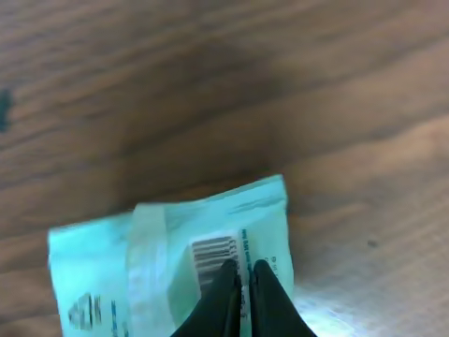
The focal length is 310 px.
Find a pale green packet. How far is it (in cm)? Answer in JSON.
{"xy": [165, 271], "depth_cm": 9.6}
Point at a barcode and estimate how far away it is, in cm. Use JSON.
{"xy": [214, 255], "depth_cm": 9.7}
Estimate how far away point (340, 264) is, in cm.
11.2
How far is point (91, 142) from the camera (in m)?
0.112
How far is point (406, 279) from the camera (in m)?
0.112
